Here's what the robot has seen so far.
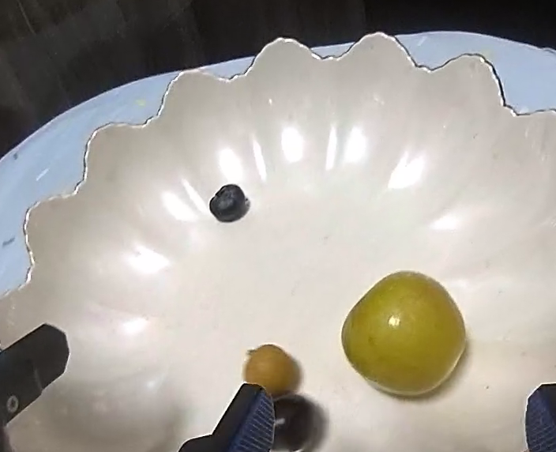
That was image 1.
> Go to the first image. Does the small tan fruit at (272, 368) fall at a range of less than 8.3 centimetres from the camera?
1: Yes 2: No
2: No
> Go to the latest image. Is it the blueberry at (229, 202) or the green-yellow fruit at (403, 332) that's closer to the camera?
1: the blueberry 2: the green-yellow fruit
2: the green-yellow fruit
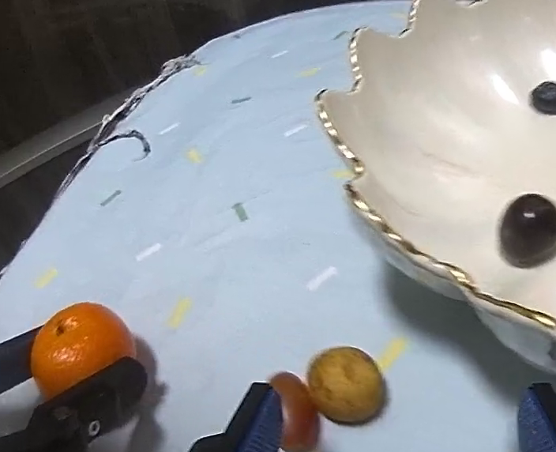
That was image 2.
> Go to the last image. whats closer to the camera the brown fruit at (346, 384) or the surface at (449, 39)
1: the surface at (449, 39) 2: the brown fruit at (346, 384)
2: the brown fruit at (346, 384)
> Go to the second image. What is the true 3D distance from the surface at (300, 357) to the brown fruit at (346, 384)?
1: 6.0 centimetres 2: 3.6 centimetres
2: 3.6 centimetres
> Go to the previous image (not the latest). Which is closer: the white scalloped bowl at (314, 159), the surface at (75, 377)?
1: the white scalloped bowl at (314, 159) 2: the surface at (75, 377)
2: the surface at (75, 377)
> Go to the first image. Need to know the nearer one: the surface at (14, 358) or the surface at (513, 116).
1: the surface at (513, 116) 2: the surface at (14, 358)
2: the surface at (14, 358)
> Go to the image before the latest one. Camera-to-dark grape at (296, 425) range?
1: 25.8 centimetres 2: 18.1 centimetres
2: 18.1 centimetres
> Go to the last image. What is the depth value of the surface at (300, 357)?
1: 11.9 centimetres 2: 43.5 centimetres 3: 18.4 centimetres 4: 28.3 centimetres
3: 18.4 centimetres
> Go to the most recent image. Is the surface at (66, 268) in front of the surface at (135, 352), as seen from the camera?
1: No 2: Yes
1: No
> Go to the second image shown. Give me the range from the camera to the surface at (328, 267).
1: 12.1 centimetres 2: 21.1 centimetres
2: 21.1 centimetres
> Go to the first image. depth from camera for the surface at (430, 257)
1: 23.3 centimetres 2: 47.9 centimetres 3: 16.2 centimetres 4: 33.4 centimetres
1: 23.3 centimetres
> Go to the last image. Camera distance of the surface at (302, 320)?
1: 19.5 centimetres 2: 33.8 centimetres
1: 19.5 centimetres
